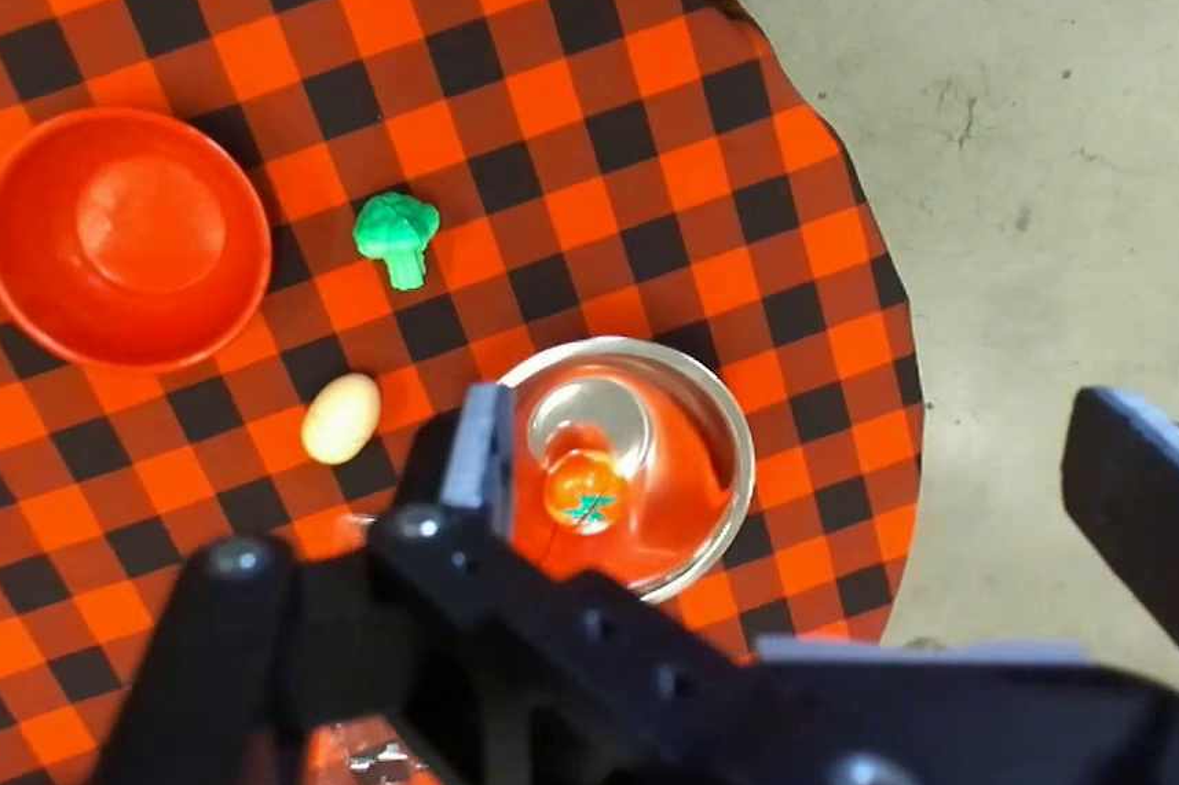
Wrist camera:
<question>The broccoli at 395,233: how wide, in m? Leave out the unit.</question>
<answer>0.05</answer>
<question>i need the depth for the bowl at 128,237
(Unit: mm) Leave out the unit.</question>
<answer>637</answer>
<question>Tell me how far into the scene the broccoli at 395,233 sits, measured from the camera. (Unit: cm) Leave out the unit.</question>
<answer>60</answer>
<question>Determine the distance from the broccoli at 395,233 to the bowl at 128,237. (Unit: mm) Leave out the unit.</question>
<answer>178</answer>
